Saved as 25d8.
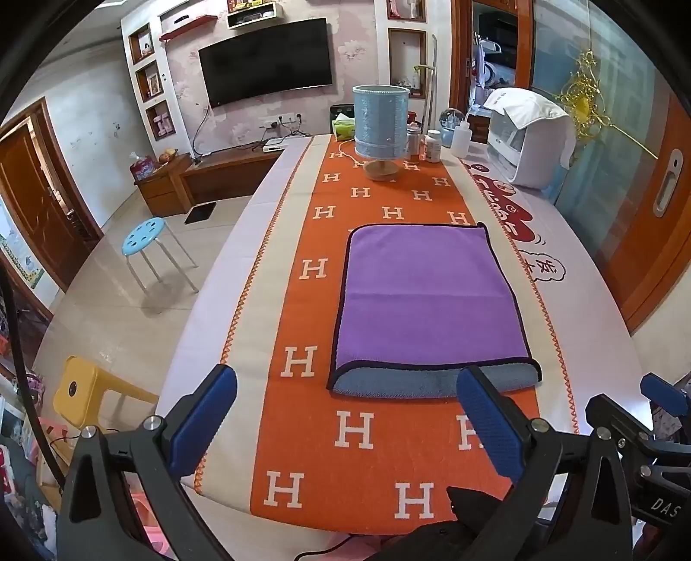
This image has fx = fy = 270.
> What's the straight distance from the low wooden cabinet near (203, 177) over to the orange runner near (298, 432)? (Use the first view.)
239.3 centimeters
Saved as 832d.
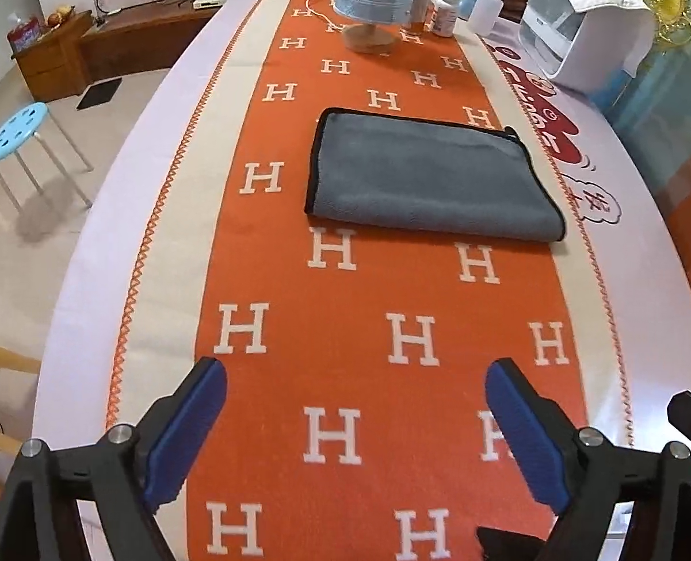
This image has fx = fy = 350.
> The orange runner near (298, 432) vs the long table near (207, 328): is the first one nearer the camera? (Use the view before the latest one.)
yes
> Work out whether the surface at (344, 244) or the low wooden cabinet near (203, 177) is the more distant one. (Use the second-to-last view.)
the low wooden cabinet near (203, 177)
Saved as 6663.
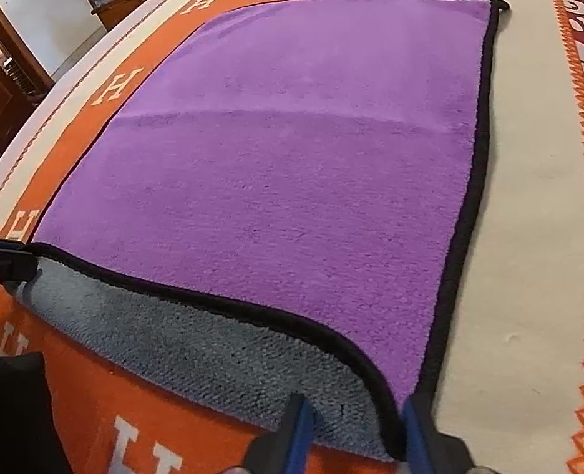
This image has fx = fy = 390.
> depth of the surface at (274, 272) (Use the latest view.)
16.7 centimeters
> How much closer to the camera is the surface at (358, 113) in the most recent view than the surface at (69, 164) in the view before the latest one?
109.5 centimeters
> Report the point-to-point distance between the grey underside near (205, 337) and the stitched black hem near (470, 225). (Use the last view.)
12.1 centimeters
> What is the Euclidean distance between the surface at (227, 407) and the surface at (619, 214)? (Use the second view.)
58.1 centimeters
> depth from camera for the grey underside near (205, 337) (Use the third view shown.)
14.4 centimeters
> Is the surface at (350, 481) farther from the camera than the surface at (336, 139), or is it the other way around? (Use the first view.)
the surface at (336, 139)
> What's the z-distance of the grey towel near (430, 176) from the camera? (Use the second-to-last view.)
38.0 centimeters
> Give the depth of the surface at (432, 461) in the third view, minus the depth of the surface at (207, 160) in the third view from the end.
-193.3 centimeters
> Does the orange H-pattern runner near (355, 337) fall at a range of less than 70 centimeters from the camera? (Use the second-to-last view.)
yes
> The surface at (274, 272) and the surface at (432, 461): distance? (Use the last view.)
10.9 centimeters
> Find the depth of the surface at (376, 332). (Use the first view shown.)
36.5 centimeters
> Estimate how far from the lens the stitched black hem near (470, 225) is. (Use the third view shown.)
15.3 centimeters
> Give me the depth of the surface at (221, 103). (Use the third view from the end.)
171.8 centimeters
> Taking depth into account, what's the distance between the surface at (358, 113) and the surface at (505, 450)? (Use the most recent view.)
18.3 centimeters
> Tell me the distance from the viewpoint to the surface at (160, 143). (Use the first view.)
189.7 centimeters
